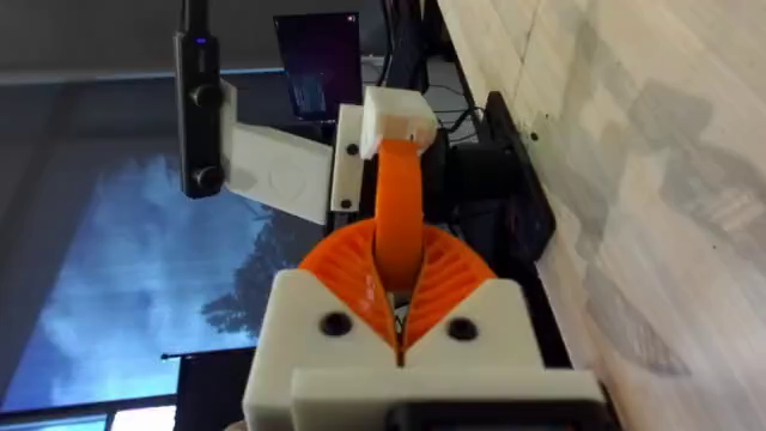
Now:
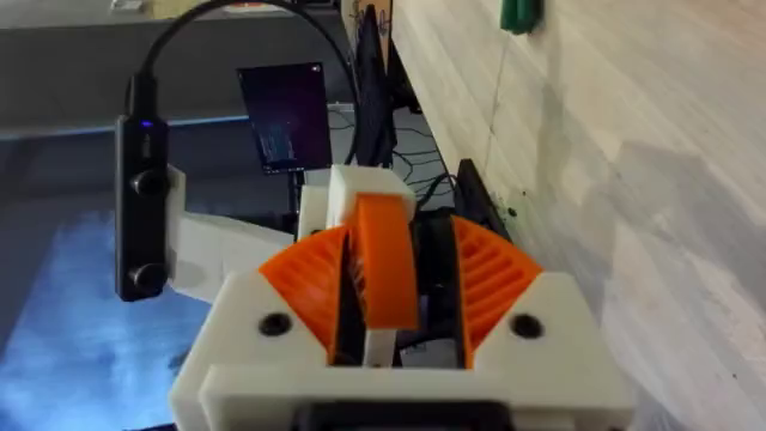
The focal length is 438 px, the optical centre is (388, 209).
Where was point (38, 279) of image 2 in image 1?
[85, 217]
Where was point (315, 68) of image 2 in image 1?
[350, 18]
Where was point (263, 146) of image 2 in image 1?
[297, 96]
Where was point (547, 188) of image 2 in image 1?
[568, 107]
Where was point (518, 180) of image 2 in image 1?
[543, 104]
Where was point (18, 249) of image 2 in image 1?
[66, 188]
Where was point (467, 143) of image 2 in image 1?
[496, 75]
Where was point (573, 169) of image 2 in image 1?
[594, 84]
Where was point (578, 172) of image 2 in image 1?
[598, 86]
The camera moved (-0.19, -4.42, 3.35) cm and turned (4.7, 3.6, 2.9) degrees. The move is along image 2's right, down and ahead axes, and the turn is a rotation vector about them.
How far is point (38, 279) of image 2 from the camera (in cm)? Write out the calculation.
In image 1: (85, 217)
Lens distortion: small
With the camera's turn undone = (85, 217) rotated by (-4.7, -3.6, -2.9) degrees = (42, 271)
Shift in y = 271 - 279 = -8 px, too small to triangulate
Estimated depth ≈ 256.3 cm
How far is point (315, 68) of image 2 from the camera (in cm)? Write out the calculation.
In image 1: (350, 18)
Lens distortion: small
With the camera's turn undone = (350, 18) rotated by (-4.7, -3.6, -2.9) degrees = (315, 61)
Shift in y = 61 - 68 = -7 px, too small to triangulate
Estimated depth ≈ 188.2 cm
